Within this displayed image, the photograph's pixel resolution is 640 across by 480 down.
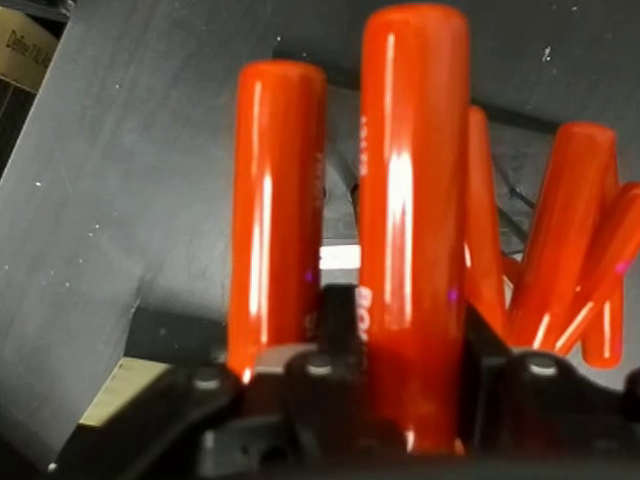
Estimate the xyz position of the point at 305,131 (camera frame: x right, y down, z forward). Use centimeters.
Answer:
(-0.3, -2.4, 16.3)

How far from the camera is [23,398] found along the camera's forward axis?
1.613 ft

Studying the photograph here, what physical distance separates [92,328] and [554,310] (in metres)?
0.342

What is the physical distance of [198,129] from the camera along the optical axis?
45.9cm

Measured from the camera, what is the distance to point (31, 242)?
47.1 cm

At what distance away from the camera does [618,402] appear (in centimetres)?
12.2

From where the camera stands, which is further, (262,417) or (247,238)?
(247,238)

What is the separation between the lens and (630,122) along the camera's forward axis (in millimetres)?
464

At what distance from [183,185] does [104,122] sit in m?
0.062

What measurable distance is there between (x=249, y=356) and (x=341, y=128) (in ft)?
0.937

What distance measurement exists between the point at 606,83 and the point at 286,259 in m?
0.358

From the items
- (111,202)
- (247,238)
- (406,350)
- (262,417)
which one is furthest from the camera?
(111,202)

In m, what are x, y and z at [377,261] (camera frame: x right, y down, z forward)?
(0.010, 0.004, 0.140)

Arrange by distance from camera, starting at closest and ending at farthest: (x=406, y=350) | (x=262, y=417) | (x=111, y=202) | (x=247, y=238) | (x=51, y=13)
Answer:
1. (x=262, y=417)
2. (x=406, y=350)
3. (x=247, y=238)
4. (x=111, y=202)
5. (x=51, y=13)

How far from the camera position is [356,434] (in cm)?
10.3

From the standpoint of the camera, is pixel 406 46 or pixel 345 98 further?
pixel 345 98

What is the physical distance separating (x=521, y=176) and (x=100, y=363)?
0.293 m

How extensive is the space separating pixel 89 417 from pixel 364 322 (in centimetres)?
29.9

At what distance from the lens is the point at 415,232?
0.138 metres

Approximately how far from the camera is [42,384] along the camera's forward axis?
490 mm

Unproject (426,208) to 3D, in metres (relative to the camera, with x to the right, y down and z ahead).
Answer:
(0.019, -0.006, 0.138)

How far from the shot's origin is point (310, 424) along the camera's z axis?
106mm

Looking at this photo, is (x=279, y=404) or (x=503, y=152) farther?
(x=503, y=152)
